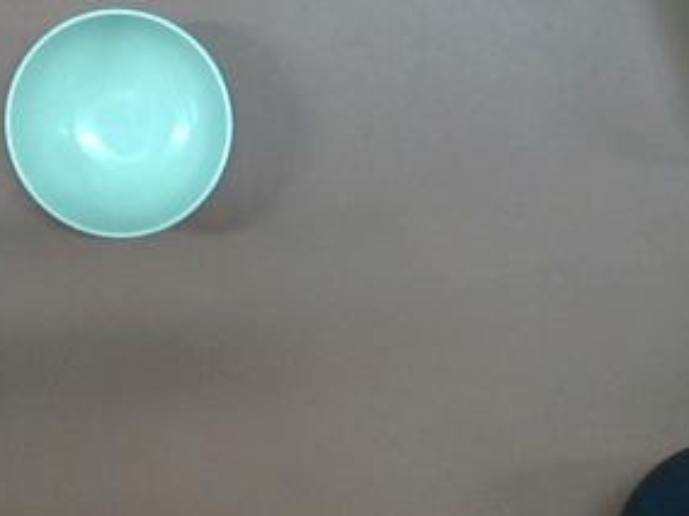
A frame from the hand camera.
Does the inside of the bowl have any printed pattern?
No, the inside of the bowl is a plain colour with no printed pattern.
how far away is the green bowl at (x=120, y=119) from the spot at pixel (x=44, y=136)
(Unit: mm)
Approximately 49 millimeters.
i need the depth for the green bowl at (x=120, y=119)
(Unit: mm)
587 millimeters, roughly.
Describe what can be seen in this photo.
A pale mint-green bowl sits in the upper left on a plain grey-brown surface, seen from above. A dark, rounded shape pokes into the bottom right corner, and the rest of the surface is empty.
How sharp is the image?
The image is somewhat soft and grainy, without much fine detail.
